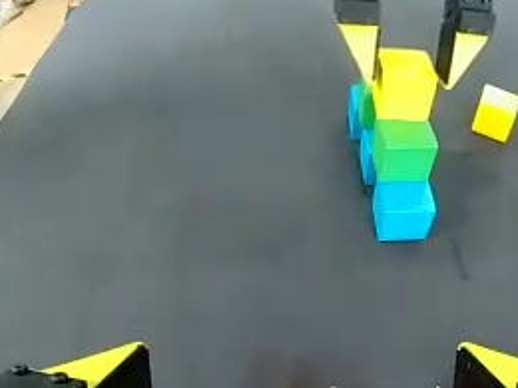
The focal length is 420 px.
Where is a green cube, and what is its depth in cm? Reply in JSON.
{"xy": [405, 142], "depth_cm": 22.5}
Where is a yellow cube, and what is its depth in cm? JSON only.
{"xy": [497, 108], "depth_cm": 29.9}
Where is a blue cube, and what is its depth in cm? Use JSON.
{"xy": [405, 207], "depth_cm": 23.5}
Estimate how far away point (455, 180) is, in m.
0.29
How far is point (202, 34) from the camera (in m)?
0.42
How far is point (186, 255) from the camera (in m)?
0.25
